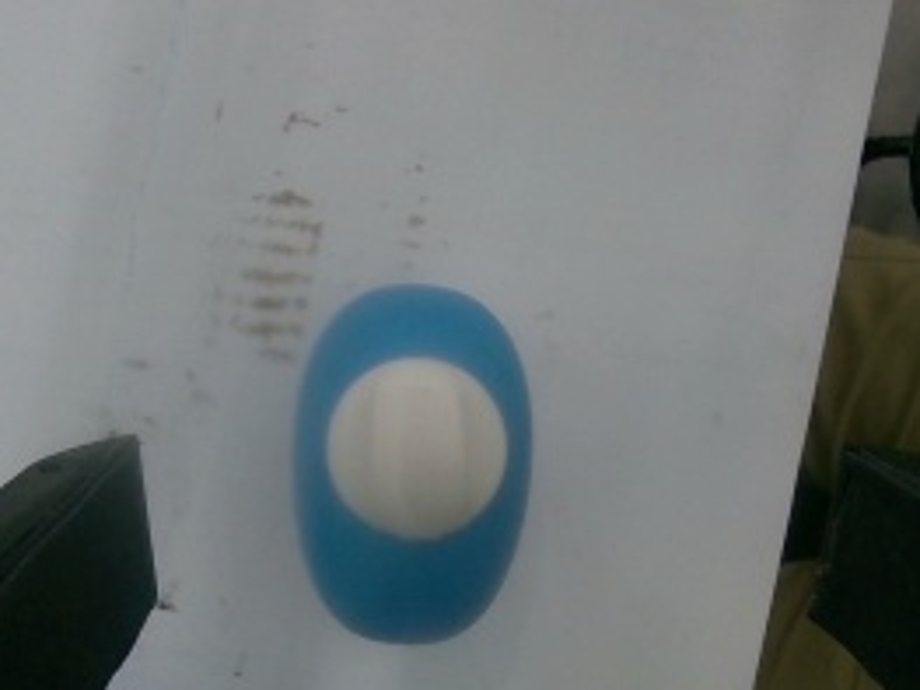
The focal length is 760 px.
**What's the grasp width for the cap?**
About 1.3 inches

